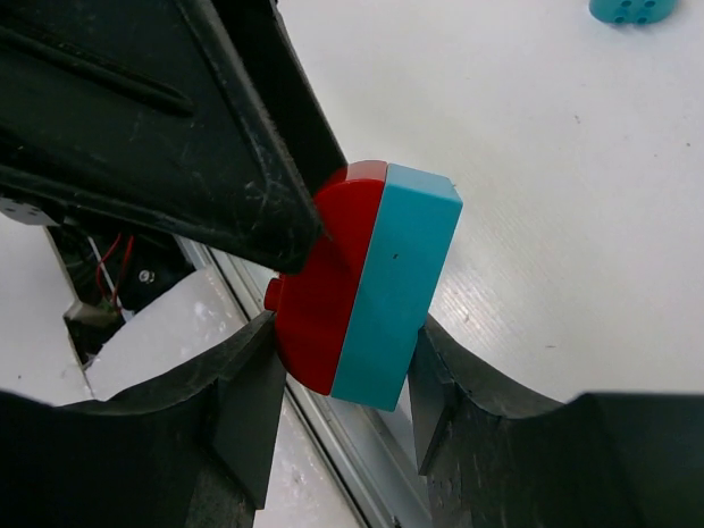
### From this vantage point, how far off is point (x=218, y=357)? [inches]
Point (x=218, y=357) sits about 3.9 in away.

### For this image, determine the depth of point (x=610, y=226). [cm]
About 31.0 cm.

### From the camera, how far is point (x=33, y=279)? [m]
About 0.431 m from the camera.

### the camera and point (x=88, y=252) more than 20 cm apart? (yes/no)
yes

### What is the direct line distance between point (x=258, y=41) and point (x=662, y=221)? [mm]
About 297 mm apart.

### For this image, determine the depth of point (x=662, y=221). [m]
It's 0.302 m away.

